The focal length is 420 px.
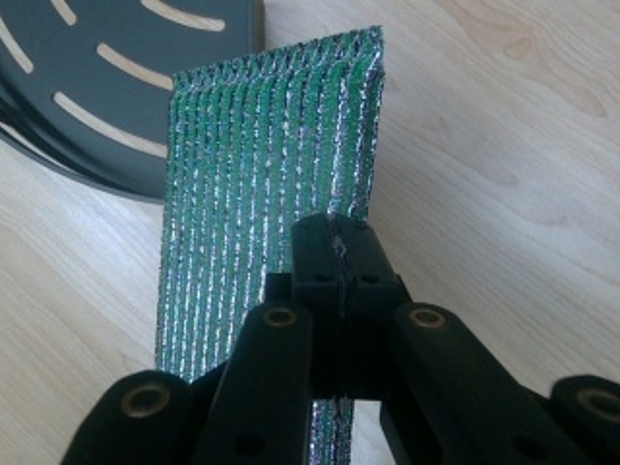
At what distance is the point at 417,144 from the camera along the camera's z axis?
0.24 meters

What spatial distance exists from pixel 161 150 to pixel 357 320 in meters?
0.20

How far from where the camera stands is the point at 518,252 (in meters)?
0.24

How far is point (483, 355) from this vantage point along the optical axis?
6.4 centimetres

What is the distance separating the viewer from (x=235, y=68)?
0.474 feet

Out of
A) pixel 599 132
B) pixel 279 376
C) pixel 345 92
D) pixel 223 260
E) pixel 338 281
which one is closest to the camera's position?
pixel 279 376

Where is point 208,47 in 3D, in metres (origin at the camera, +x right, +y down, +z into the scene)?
(-0.060, -0.109, 0.245)

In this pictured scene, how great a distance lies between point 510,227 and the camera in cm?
23.7

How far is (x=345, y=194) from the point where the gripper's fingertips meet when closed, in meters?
0.02

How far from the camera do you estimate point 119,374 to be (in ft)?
0.81

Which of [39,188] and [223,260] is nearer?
[223,260]

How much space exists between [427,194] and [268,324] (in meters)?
0.19

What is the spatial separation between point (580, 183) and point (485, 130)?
0.06 metres

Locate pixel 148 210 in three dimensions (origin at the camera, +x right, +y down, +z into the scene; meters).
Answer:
(-0.097, -0.013, 0.247)

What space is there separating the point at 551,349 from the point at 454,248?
0.07m

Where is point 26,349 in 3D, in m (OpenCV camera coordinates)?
(-0.176, 0.073, 0.250)

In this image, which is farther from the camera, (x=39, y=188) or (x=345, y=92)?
(x=39, y=188)

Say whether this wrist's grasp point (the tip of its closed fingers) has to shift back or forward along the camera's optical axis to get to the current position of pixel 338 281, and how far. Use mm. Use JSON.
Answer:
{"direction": "back", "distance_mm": 31}

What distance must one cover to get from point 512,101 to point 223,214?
0.18 metres

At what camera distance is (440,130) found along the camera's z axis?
0.24 meters

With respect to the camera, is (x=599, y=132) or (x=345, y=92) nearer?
(x=345, y=92)

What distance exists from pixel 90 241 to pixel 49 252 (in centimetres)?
2.8

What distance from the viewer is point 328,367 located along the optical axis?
0.08m

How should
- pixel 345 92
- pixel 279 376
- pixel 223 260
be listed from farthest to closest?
pixel 223 260
pixel 345 92
pixel 279 376

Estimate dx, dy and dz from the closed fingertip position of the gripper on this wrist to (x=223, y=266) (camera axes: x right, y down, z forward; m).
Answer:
(-0.033, 0.006, 0.036)

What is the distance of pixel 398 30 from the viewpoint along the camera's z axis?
241mm

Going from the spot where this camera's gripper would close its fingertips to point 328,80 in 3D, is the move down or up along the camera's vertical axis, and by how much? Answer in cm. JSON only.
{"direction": "up", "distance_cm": 4.7}
